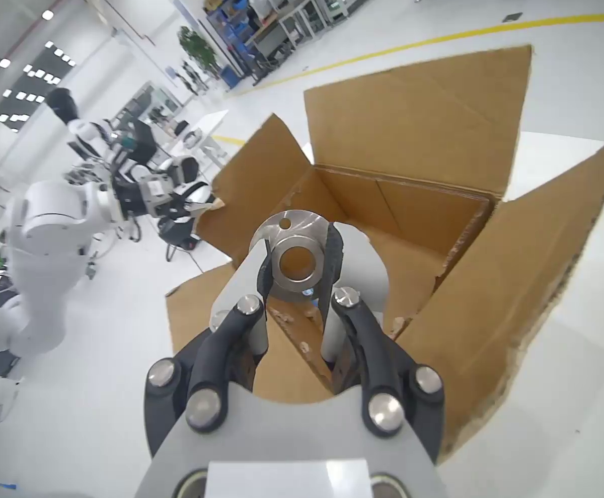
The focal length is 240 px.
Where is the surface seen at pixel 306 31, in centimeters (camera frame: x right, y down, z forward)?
(6.4, -387.4, 405.1)

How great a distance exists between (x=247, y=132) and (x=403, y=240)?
3.457m

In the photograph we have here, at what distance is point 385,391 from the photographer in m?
0.062

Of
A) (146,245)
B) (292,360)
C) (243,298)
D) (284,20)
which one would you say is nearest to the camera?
(243,298)

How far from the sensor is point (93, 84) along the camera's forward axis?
16.874ft

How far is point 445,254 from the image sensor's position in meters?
0.365

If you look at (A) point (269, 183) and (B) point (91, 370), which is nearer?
(A) point (269, 183)

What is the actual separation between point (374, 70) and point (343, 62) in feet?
2.543

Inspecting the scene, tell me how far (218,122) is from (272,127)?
1837mm

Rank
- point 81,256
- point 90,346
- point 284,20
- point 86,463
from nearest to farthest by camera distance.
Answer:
point 81,256 < point 86,463 < point 90,346 < point 284,20

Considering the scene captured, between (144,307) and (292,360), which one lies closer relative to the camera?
(292,360)

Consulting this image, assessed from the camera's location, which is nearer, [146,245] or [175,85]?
[146,245]

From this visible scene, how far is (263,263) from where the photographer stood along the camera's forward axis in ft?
0.357

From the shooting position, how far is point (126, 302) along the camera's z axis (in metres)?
2.602

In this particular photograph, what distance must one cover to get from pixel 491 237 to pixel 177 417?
0.222 metres

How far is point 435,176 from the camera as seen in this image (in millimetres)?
256

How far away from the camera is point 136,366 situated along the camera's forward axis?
73.53 inches

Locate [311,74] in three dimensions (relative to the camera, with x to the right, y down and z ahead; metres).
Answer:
(0.108, -2.303, 3.081)

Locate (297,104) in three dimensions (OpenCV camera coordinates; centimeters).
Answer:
(-7.3, -172.1, 281.1)

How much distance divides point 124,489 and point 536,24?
377.8 cm

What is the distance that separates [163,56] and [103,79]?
4.933ft

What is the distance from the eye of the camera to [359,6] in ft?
11.709

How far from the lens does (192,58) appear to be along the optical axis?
17.451 ft
